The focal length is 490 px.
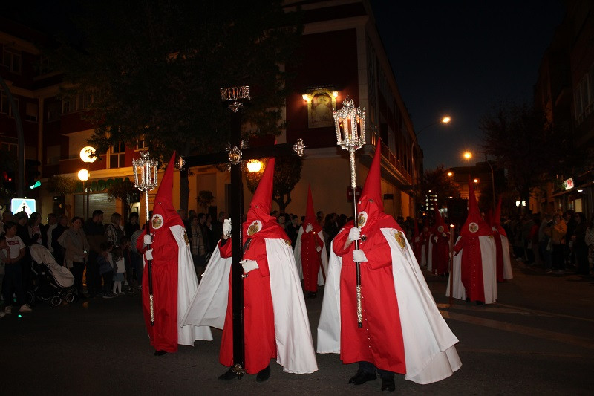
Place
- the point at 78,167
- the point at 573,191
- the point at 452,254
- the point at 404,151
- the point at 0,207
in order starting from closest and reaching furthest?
the point at 452,254 < the point at 0,207 < the point at 573,191 < the point at 78,167 < the point at 404,151

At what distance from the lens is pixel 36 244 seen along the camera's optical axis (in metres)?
10.5

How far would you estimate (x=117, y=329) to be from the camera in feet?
26.8

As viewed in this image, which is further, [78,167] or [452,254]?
[78,167]

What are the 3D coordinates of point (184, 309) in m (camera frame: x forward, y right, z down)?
(6.87, -1.58, 1.56)

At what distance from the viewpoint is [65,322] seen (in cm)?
889

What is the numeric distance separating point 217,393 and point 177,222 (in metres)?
2.66

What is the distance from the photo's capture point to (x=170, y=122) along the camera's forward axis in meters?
15.2

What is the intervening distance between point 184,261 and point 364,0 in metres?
20.4

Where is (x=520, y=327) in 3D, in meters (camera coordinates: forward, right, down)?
(7.93, 3.61, 2.09)

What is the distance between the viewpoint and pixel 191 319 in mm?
6320

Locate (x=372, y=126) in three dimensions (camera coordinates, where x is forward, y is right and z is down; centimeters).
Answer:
(2498, 384, -364)

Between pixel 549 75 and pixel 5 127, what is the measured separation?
117 ft

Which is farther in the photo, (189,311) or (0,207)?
(0,207)

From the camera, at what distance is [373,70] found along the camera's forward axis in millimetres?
26828

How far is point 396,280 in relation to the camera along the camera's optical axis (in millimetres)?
5316

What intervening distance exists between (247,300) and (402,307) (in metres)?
1.71

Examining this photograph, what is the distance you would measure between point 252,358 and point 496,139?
27956 millimetres

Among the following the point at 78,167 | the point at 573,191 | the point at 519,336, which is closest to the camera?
the point at 519,336

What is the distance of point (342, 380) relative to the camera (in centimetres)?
546

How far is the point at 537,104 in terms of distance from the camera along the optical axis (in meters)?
42.0

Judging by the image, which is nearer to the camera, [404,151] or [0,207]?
[0,207]

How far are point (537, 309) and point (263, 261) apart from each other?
21.7ft
